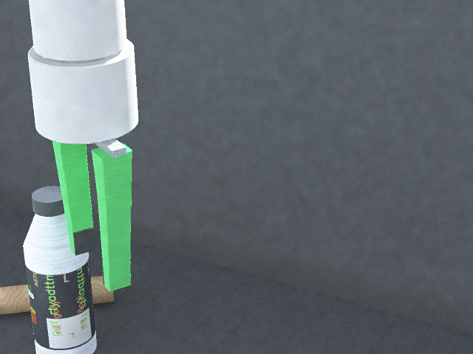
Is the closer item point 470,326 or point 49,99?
point 49,99

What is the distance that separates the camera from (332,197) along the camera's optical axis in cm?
106.2

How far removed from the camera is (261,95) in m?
1.056

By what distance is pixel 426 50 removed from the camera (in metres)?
0.953

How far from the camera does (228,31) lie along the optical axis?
1.045 meters

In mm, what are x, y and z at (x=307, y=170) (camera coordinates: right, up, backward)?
(68, 6, -1065)

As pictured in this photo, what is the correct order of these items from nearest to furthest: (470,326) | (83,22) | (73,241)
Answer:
(83,22)
(73,241)
(470,326)

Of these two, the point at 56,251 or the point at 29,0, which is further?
the point at 56,251

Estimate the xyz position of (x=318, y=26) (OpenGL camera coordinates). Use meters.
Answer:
(0.074, 0.135, -0.995)

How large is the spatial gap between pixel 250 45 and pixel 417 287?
0.279 metres

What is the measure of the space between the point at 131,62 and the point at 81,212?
14.6 centimetres

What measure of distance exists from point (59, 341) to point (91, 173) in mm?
305

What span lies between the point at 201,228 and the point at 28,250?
0.284m

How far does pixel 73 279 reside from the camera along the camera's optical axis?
91.7cm

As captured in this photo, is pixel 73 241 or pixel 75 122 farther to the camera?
pixel 73 241

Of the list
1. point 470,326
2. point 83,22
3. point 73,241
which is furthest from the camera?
point 470,326

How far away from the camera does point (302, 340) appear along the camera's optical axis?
0.975 m

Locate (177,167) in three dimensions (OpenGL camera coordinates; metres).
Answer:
(-0.061, 0.010, -1.143)

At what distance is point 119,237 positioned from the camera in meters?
0.795

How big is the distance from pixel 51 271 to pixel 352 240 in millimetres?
310

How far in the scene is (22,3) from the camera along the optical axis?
1158 millimetres

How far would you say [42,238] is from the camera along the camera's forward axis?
903 mm

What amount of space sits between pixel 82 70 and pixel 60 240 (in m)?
0.210
